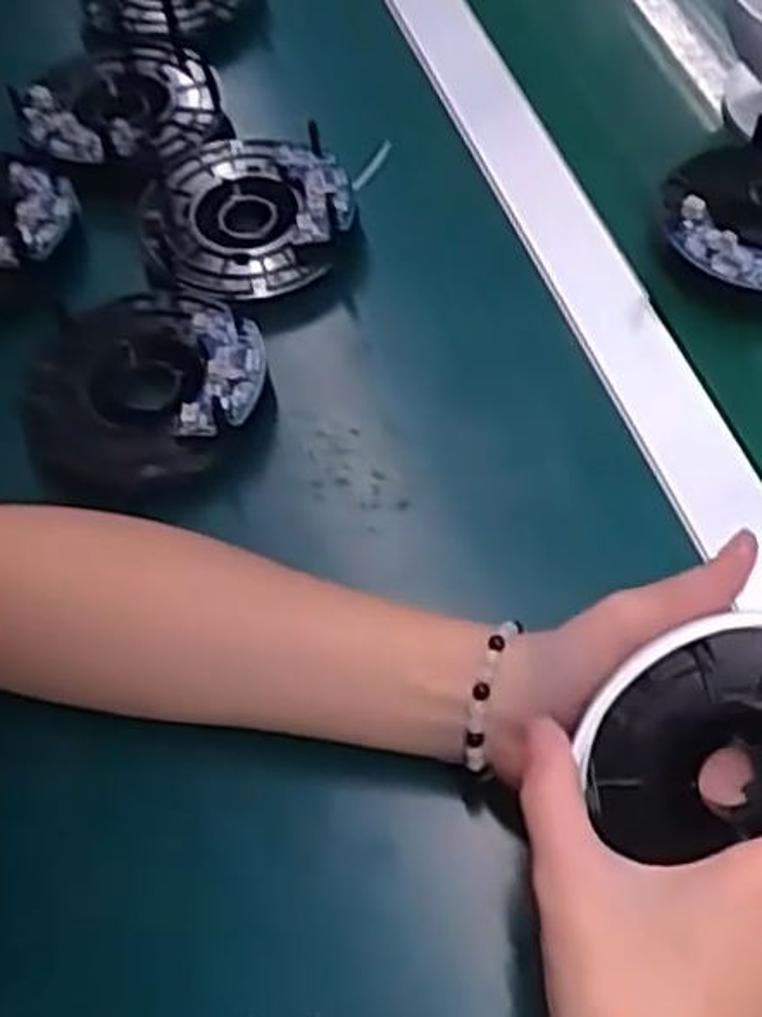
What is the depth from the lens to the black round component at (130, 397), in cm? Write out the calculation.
Opposite edges: (22, 396), (264, 396)
Real size parallel to the image plane ~ 10.6 cm
Apparent size = 264 - 22 = 242 px
Focal length ~ 1090 px
Distance = focal length * real size / apparent size = 1090 * 10.6 / 242 = 47.7 cm
